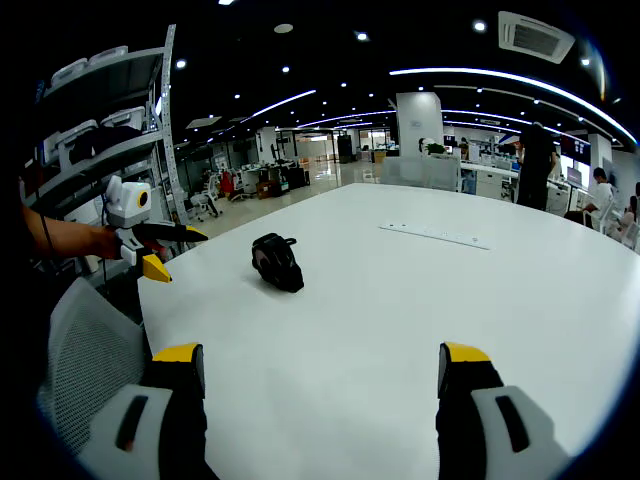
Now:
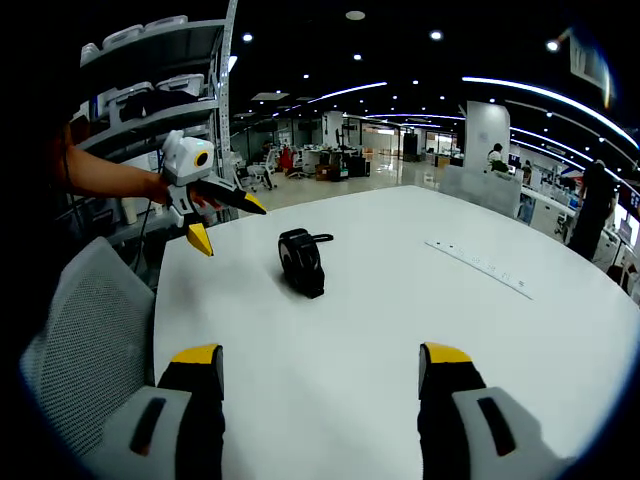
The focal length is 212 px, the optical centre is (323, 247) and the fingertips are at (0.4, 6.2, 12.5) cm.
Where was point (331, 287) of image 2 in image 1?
[308, 280]
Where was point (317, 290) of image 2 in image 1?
[298, 284]
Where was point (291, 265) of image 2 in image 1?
[269, 267]
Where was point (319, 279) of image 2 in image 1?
[297, 274]
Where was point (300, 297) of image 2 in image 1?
[282, 294]
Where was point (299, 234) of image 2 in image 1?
[271, 238]
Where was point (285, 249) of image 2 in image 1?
[261, 253]
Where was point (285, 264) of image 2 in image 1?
[262, 268]
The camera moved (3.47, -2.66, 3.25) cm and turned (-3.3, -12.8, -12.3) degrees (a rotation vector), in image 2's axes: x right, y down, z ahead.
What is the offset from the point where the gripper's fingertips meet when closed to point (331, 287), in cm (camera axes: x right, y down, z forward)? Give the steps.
In image 1: (308, 280)
Lens distortion: small
With the camera's turn undone = (308, 280) rotated by (3.3, 12.8, 12.3) degrees = (350, 269)
Parallax in x = 350 - 331 = 19 px
Pixels from centre = 350 - 323 = 27 px
Depth = (focal length * move right - pixels from centre * move ahead) / parallax = (212 * 3.47 - 27 * 3.25) / 19 = (735.64 - 87.75) / 19 = 647.89 / 19 = 34.1 cm
Right of the camera ≈ 1.3 cm
Down from the camera ≈ 6.6 cm
Offset = (right, down, depth) - fingertips = (1.3, 6.6, 34.1) - (0.4, 6.2, 12.5) = (0.9, 0.4, 21.6) cm
Would the fingertips close on that exact spot? no
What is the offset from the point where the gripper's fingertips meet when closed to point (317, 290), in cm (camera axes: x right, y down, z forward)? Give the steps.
In image 1: (298, 284)
Lens distortion: small
With the camera's turn undone = (298, 284) rotated by (3.3, 12.8, 12.3) degrees = (339, 270)
Parallax in x = 339 - 317 = 22 px
Pixels from centre = 339 - 323 = 16 px
Depth = (focal length * move right - pixels from centre * move ahead) / parallax = (212 * 3.47 - 16 * 3.25) / 22 = (735.64 - 52) / 22 = 683.64 / 22 = 31.1 cm
Right of the camera ≈ -0.9 cm
Down from the camera ≈ 6.5 cm
Offset = (right, down, depth) - fingertips = (-0.9, 6.5, 31.1) - (0.4, 6.2, 12.5) = (-1.3, 0.3, 18.6) cm
Would the fingertips close on that exact spot? no
